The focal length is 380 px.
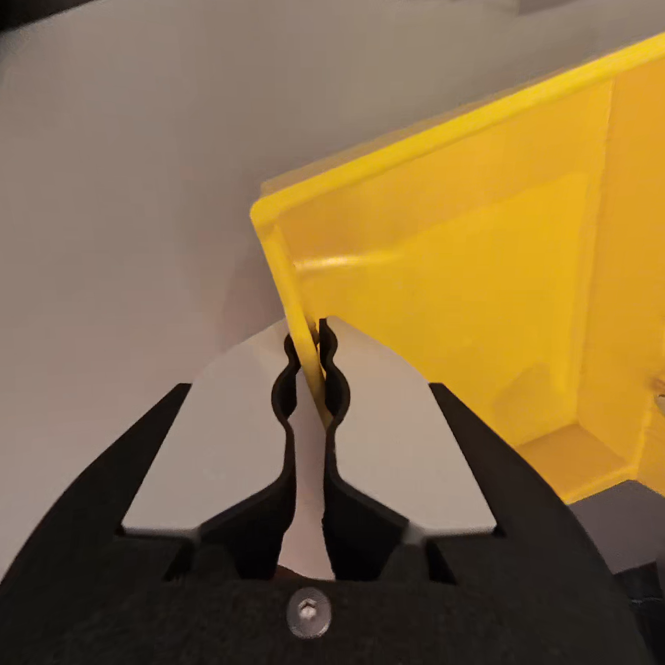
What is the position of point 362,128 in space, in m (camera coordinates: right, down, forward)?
(0.019, -0.137, 0.262)

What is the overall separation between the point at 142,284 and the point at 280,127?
14.5 centimetres

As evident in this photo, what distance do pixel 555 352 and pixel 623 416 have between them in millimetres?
62

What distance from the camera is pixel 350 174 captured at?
0.112m

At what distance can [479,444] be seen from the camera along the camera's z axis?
7.9 centimetres

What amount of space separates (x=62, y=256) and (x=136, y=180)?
75mm

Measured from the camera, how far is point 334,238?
0.680 ft

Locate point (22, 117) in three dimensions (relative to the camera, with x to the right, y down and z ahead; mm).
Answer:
(-197, -136, 236)

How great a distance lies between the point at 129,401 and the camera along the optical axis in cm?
28.7

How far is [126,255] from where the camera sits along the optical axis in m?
0.262

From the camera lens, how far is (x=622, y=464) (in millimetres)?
278

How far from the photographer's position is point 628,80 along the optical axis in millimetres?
200

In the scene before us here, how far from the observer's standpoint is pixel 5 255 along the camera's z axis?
9.93 inches

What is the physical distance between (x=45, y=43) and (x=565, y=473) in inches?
17.71

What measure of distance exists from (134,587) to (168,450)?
0.026 meters

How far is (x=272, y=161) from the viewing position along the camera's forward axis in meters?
0.259

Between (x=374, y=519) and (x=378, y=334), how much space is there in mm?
172

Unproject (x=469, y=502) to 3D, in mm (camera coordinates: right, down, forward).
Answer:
(24, 30, 67)
